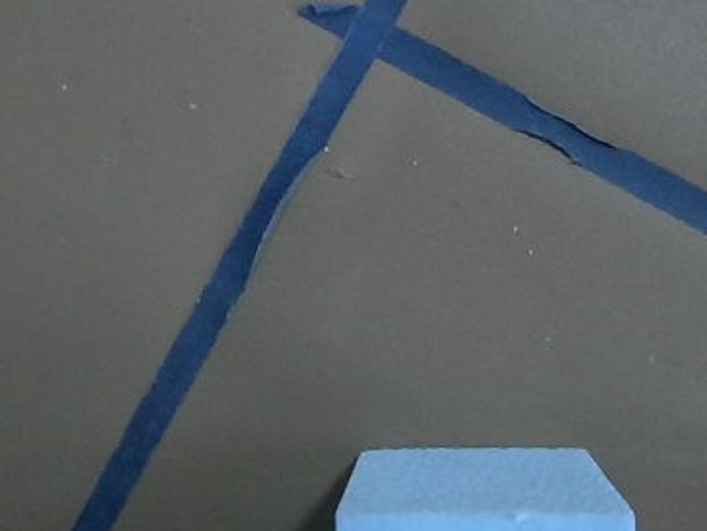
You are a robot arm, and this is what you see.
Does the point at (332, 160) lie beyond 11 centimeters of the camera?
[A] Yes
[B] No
[A]
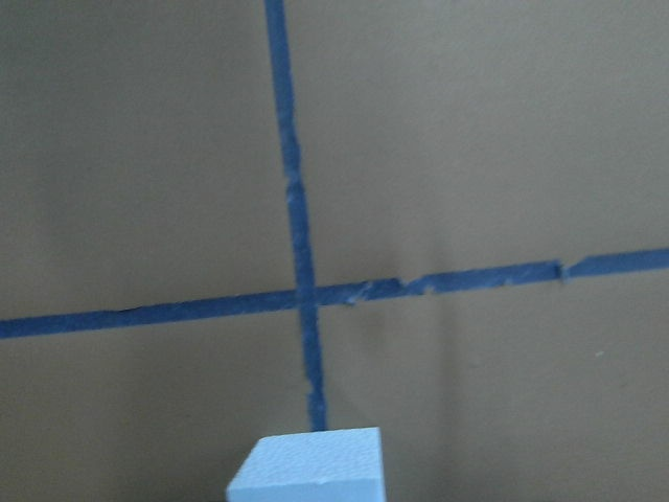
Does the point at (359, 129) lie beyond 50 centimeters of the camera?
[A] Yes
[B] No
[B]
